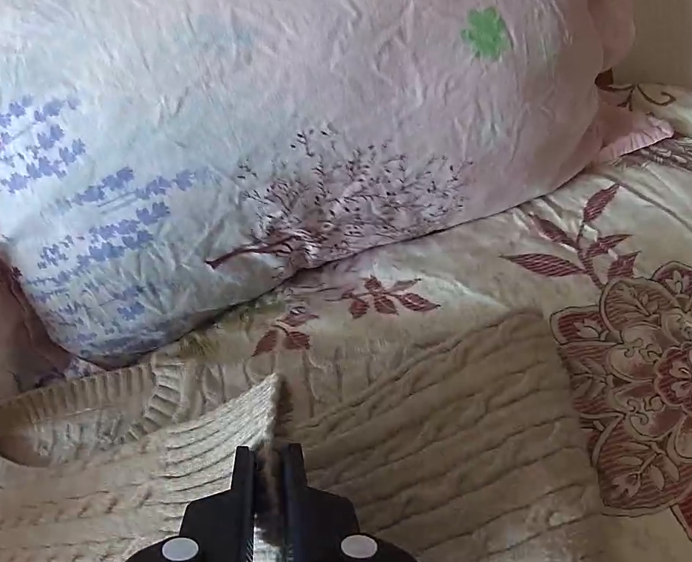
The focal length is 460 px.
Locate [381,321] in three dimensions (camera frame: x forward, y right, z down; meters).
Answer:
(0.224, 0.018, 0.019)

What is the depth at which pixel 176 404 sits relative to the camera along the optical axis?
0.220 m

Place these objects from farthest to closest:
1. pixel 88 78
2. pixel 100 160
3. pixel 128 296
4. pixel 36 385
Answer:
pixel 36 385 → pixel 128 296 → pixel 100 160 → pixel 88 78

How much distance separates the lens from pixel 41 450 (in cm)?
23.1

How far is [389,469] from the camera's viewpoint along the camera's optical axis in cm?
14.5

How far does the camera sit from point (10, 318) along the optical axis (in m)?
0.243

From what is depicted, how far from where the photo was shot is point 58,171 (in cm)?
18.6

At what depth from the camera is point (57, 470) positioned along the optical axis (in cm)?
20.9

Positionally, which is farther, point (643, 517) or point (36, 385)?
point (36, 385)

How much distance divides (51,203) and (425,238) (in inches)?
8.02

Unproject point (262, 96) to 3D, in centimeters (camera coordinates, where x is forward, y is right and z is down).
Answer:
(17.5, -3.2, -7.7)

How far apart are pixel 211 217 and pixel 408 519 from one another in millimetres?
157

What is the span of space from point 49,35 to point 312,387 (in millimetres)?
205

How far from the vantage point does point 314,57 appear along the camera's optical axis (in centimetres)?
16.8

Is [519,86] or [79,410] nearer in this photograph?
[519,86]

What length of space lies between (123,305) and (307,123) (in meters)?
0.145

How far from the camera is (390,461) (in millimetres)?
147

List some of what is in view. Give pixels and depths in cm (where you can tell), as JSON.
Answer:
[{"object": "beige knit sweater", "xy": [455, 425], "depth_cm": 14.4}, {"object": "ribbed sleeve cuff", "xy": [226, 434]}]
